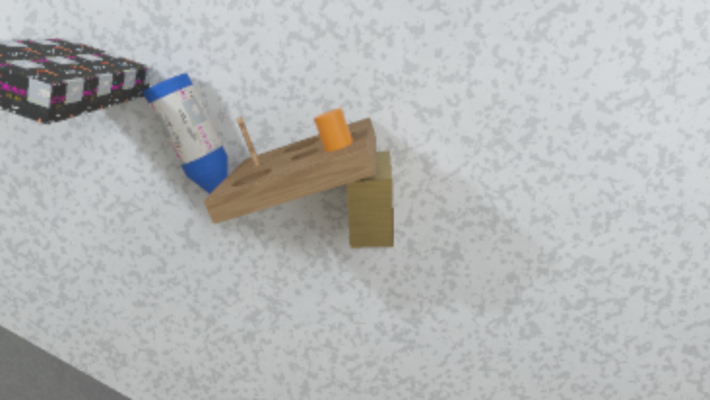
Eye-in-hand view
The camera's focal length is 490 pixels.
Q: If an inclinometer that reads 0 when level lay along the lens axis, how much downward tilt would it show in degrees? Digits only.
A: 71
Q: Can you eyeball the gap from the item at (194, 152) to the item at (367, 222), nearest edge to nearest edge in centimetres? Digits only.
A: 14.2
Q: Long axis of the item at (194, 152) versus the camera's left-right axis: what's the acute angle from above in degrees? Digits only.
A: 68
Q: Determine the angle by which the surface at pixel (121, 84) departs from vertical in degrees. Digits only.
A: 0
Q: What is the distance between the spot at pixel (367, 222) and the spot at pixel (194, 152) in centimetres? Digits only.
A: 21.2
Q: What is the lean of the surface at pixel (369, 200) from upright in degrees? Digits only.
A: 90
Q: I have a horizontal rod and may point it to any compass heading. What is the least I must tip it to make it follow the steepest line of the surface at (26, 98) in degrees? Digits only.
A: 0
